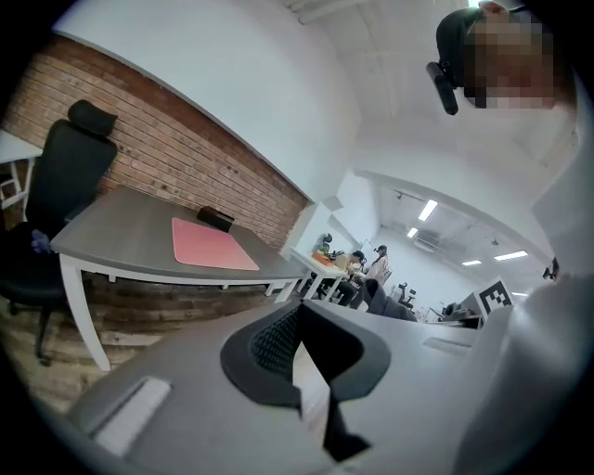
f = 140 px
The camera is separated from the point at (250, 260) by 0.739 metres.
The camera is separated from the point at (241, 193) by 1.205 metres.
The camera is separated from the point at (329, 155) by 1.611 metres.
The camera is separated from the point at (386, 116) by 1.503 metres.
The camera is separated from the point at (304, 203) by 1.904 metres.
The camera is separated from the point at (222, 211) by 1.140 metres.
